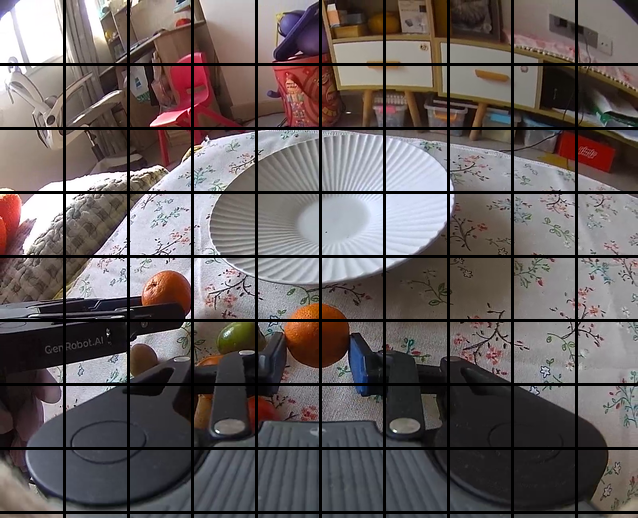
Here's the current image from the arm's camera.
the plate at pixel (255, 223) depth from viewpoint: 25.9 centimeters
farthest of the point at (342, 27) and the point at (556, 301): The point at (342, 27)
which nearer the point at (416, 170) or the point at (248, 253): The point at (248, 253)
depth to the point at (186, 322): 22.4 centimeters
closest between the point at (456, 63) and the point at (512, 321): The point at (512, 321)
